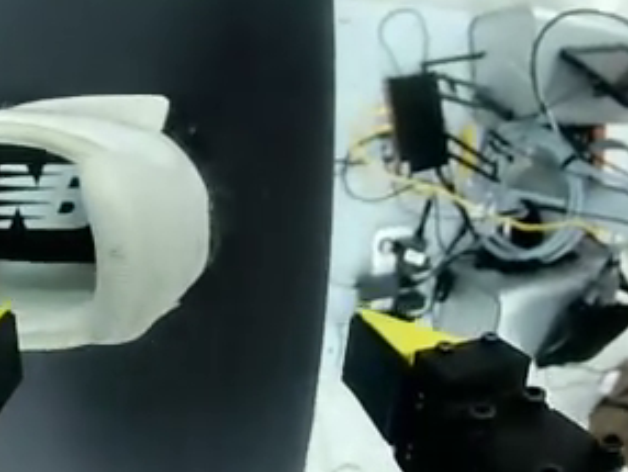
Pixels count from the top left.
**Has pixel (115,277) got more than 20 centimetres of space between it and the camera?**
No.

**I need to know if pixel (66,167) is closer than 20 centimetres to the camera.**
Yes.

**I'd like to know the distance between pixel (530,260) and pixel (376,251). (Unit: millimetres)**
It's about 351 millimetres.

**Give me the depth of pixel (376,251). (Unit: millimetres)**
Pixel (376,251) sits about 967 millimetres away.

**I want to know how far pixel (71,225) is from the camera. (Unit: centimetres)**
It's about 16.2 centimetres away.

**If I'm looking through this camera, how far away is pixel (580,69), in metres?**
Pixel (580,69) sits about 0.740 metres away.

